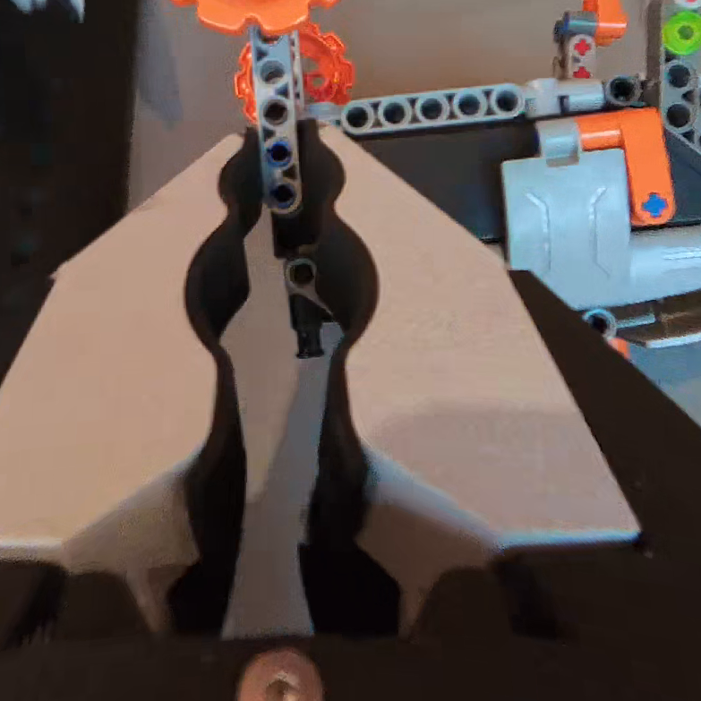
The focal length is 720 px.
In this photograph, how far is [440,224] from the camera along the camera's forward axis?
0.342 feet

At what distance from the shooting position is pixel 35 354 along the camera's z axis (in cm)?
8.2

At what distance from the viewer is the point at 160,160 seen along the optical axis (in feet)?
0.878

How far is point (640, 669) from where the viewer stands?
64mm

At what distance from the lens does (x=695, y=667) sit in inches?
2.53

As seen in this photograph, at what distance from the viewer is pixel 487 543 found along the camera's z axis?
7.1 centimetres

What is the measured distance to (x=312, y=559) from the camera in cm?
19.7

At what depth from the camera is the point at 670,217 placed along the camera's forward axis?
14.7 cm

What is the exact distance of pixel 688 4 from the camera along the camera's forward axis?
0.447ft
